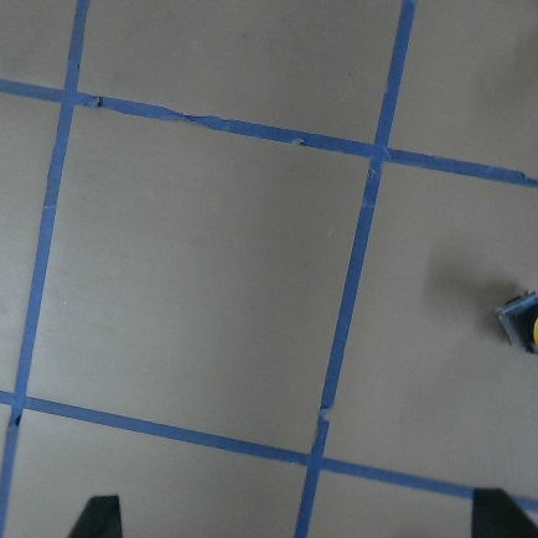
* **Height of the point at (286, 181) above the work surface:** 0 cm
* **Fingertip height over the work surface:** 28 cm
